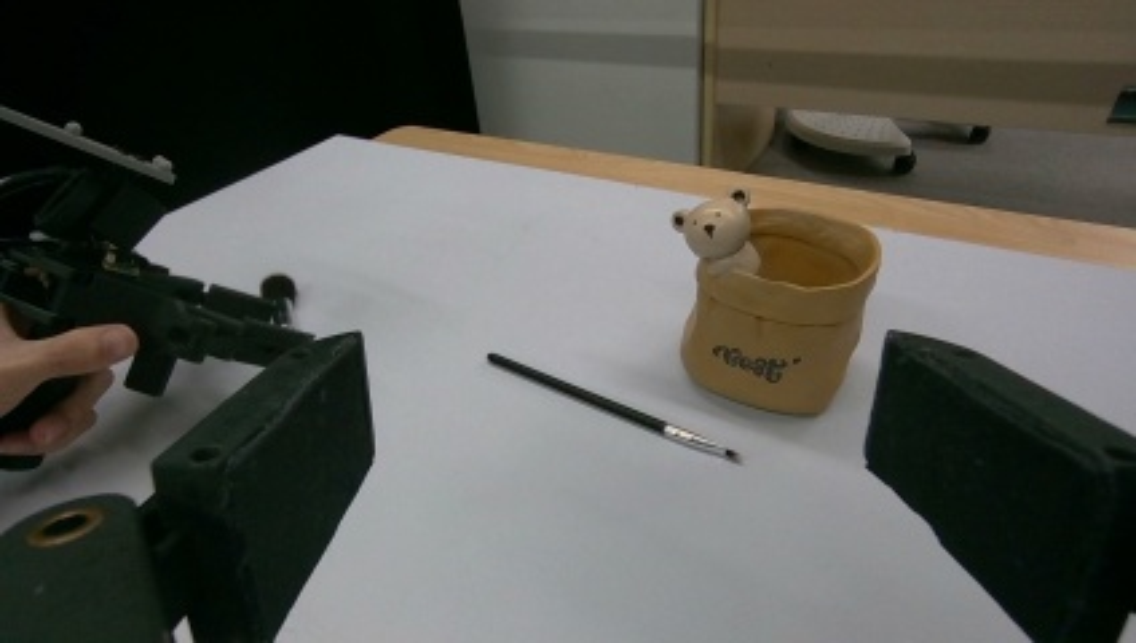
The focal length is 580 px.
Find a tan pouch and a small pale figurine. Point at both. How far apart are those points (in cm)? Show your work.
Tan pouch: at (775, 322), depth: about 24.8 cm
Small pale figurine: at (711, 223), depth: about 24.0 cm
Gap across the image: about 5.0 cm
Depth gap = 24.8 - 24.0 = 0.8 cm
Distance = sqrt(gap across the image^2 + depth gap^2) = sqrt(5.0^2 + 0.8^2) = 5.1 cm
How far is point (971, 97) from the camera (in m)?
1.202
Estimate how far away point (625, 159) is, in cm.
59.1
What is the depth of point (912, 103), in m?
1.268
